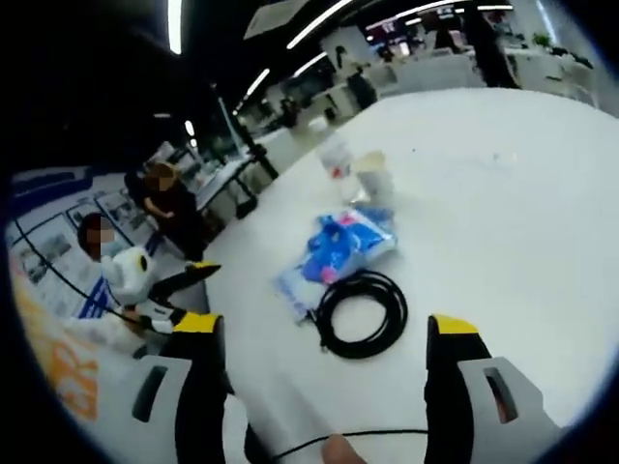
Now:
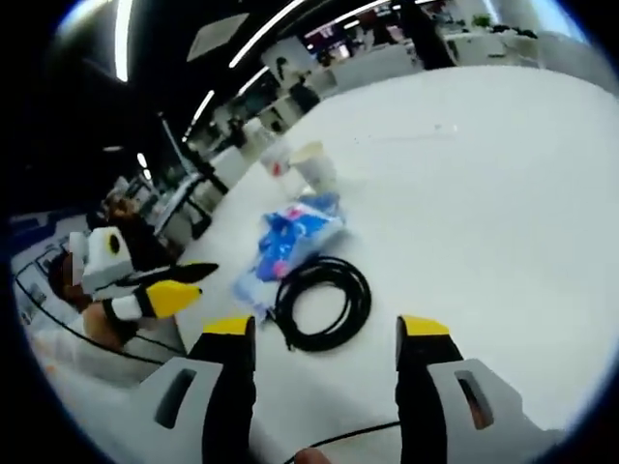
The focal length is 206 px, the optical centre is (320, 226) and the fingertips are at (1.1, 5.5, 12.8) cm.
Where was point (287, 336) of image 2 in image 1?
[323, 339]
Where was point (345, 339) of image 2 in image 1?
[379, 352]
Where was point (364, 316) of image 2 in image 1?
[399, 332]
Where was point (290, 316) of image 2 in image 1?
[329, 320]
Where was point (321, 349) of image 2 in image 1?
[356, 357]
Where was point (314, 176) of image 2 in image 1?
[372, 187]
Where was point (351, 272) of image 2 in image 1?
[394, 292]
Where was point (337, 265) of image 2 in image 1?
[383, 282]
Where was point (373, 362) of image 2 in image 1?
[405, 373]
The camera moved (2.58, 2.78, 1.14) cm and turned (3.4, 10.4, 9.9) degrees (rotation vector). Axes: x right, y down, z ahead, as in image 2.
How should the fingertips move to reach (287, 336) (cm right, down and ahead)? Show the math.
Match in image 1: (323, 339)
Lens distortion: large, but it has little effect on this depth
With the camera's turn undone = (323, 339) rotated by (-3.4, -10.4, -9.9) degrees = (306, 357)
Shift in y = 357 − 336 = 21 px
Pixels from centre = 357 − 226 = 131 px
Depth = (focal length × move down − pixels from centre × move ahead) ÷ shift = (206 × 2.78 − 131 × 1.14) ÷ 21 = (572.68 − 149.34) ÷ 21 = 423.34 ÷ 21 = 20.2 cm
Right of the camera ≈ -3.6 cm
Down from the camera ≈ 12.3 cm
Offset = (right, down, depth) − fingertips = (-3.6, 12.3, 20.2) − (1.1, 5.5, 12.8) = (-4.7, 6.8, 7.4) cm
Is that point where the fingertips would close? no
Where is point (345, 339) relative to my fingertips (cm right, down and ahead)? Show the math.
Match in image 1: (379, 352)
Lens distortion: too large to triangulate
Depth ≈ 17.2 cm
Right of the camera ≈ 2.4 cm
Down from the camera ≈ 10.7 cm
Offset = (right, down, depth) − fingertips = (2.4, 10.7, 17.2) − (1.1, 5.5, 12.8) = (1.3, 5.2, 4.4) cm
Is that point where the fingertips would close? no
